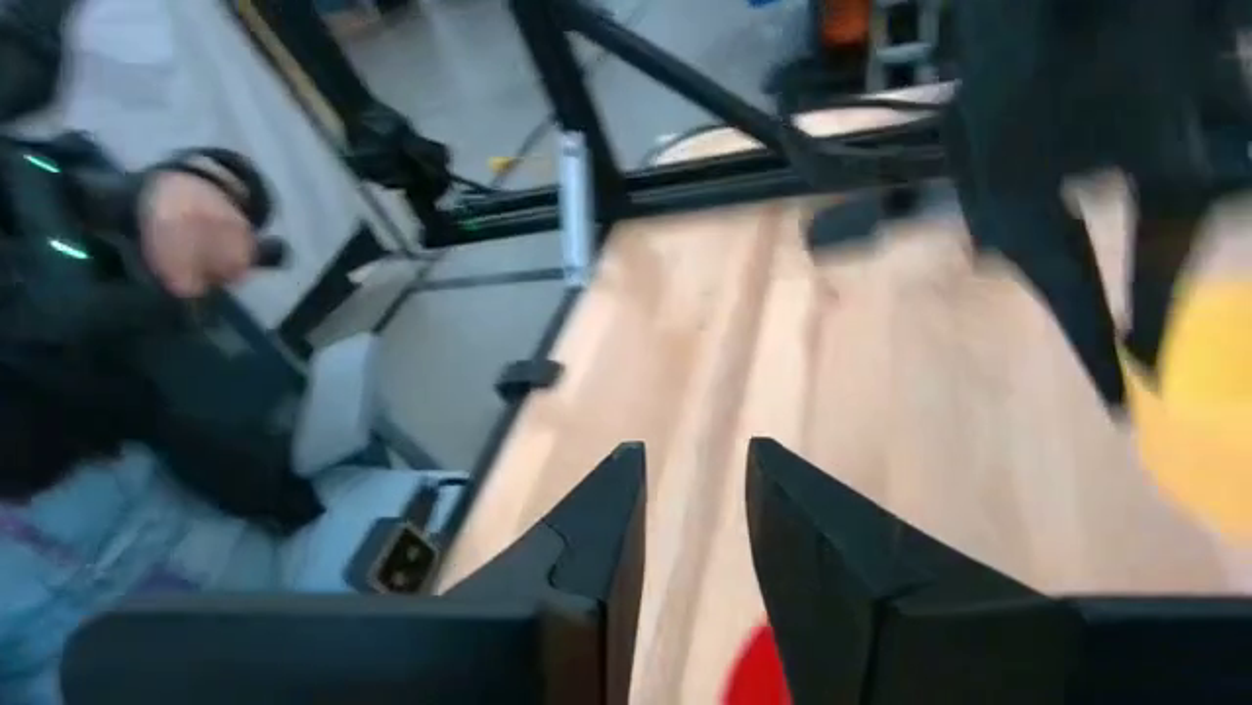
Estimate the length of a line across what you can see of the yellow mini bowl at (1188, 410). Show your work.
Physical size ≈ 7.0 cm
Edges: (1186, 290), (1186, 508)
Size in pixels = 508 - 290 = 218 px
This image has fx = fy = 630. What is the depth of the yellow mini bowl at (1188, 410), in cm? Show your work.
Depth = focal length · physical size / size in pixels = 630 · 7.0 / 218 = 20.2 cm
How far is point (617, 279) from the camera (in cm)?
61.0
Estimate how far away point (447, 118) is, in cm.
365.5
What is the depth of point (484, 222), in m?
0.779
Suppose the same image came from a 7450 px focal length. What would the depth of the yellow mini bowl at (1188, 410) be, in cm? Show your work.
Depth = focal length · physical size / size in pixels = 7450 · 7.0 / 218 = 239.2 cm
